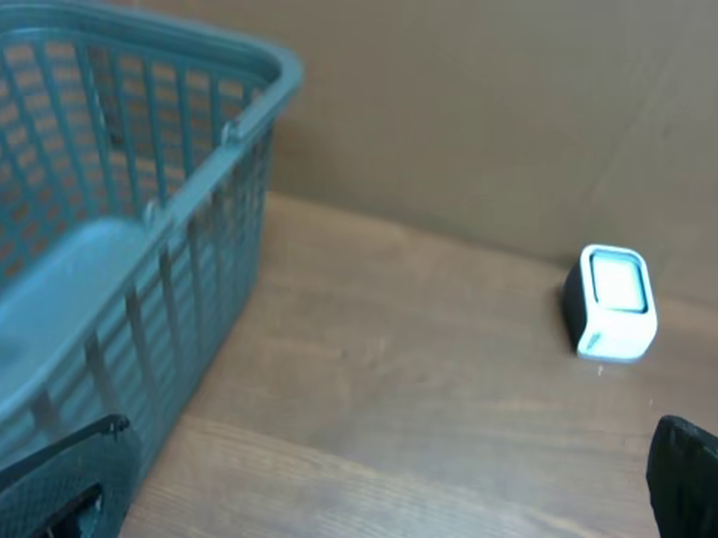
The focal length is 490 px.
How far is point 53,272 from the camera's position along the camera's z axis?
0.581m

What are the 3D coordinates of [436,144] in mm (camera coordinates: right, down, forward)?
(105, -169, 653)

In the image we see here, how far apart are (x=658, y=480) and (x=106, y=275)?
22.2cm

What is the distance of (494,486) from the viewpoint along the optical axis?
0.463 meters

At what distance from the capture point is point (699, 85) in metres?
0.513

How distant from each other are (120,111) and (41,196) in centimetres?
13.1

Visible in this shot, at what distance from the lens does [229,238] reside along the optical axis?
0.412 metres

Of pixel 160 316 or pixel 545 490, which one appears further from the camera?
pixel 545 490

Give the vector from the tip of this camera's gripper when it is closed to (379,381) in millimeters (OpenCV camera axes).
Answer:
(18, 90, 438)

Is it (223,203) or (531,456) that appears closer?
(223,203)

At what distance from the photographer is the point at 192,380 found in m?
0.450

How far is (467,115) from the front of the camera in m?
0.614

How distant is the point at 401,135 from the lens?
0.659 metres

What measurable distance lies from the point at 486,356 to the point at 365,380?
15.3 cm

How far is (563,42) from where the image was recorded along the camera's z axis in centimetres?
52.8

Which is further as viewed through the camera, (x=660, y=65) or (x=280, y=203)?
(x=280, y=203)

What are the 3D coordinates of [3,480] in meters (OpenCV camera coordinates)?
(-0.049, 0.029, 0.069)

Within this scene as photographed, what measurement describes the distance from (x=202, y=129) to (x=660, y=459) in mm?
509

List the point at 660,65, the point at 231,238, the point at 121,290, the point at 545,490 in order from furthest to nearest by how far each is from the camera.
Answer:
the point at 660,65 > the point at 545,490 > the point at 231,238 > the point at 121,290

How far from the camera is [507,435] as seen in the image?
19.85 inches

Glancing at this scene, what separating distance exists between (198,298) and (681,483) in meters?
0.353

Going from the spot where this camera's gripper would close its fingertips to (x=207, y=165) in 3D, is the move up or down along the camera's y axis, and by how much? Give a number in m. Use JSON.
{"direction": "up", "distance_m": 0.097}

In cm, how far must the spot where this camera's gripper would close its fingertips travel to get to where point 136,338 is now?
23.6

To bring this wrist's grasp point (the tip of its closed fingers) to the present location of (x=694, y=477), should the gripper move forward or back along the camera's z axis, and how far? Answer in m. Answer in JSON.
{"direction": "back", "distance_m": 0.023}

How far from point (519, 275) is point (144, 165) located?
50.5 cm

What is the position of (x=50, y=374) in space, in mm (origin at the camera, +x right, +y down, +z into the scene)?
(-115, 40, 188)

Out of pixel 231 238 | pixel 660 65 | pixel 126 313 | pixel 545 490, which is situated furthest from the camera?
pixel 660 65
